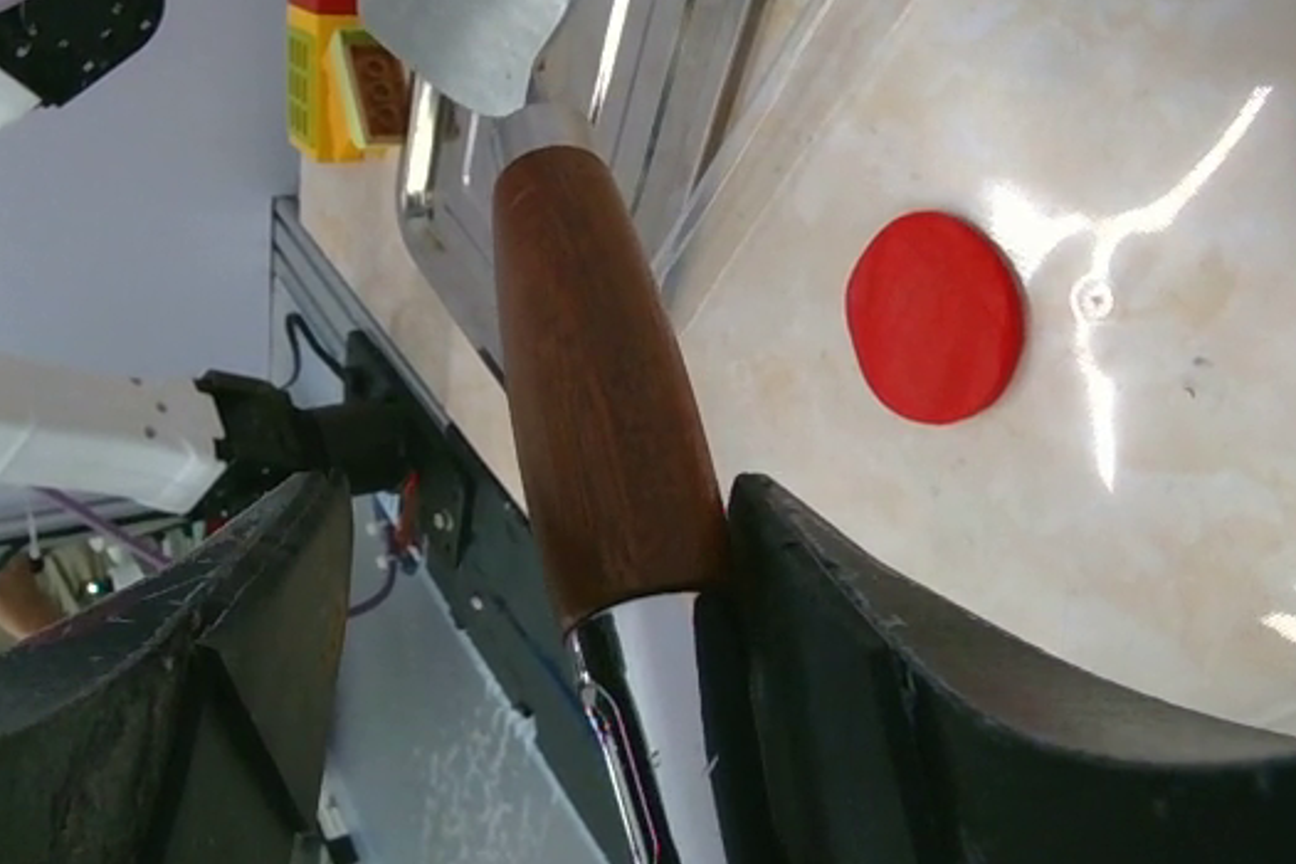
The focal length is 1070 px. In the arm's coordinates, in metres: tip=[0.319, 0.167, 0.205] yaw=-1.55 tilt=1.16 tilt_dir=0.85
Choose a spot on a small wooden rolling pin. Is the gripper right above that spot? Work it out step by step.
Small wooden rolling pin: pixel (625, 494)
Spot straight below the gripper: (1250, 353)
Error right in the picture: about 0.020 m, ignoring height (the point only appears left of the landing spot because of the viewpoint)
Error up in the picture: about 0.006 m, ignoring height (the point only appears below the landing spot because of the viewpoint)
Picture right, in the arm's axes = (cos(yaw), sin(yaw)) = (cos(-1.55), sin(-1.55)) = (0.021, -1.000)
Picture up, in the arm's axes = (-sin(yaw), cos(yaw)) = (1.000, 0.021)
Move = error right * picture right + error up * picture up = 0.020 * (0.021, -1.000) + 0.006 * (1.000, 0.021) = (0.006, -0.020) m
Target = tip + move = (0.319, 0.167) + (0.006, -0.020) = (0.325, 0.147) m
Length of the move = sqrt(0.006^2 + (-0.020)^2) = 0.021 m
Lined up (within 0.02 m)? 0.021 >= 0.02, so no
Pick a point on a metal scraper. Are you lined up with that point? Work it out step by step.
Metal scraper: pixel (465, 3)
Spot straight below the gripper: (1250, 353)
Error right in the picture: about -0.084 m
Error up in the picture: about 0.075 m
Picture right, in the arm's axes = (cos(yaw), sin(yaw)) = (cos(-1.55), sin(-1.55)) = (0.021, -1.000)
Picture up, in the arm's axes = (-sin(yaw), cos(yaw)) = (1.000, 0.021)
Move = error right * picture right + error up * picture up = -0.084 * (0.021, -1.000) + 0.075 * (1.000, 0.021) = (0.073, 0.086) m
Target = tip + move = (0.319, 0.167) + (0.073, 0.086) = (0.392, 0.253) m
Length of the move = sqrt(0.073^2 + 0.086^2) = 0.113 m
Lined up (within 0.02 m)? 0.113 >= 0.02, so no
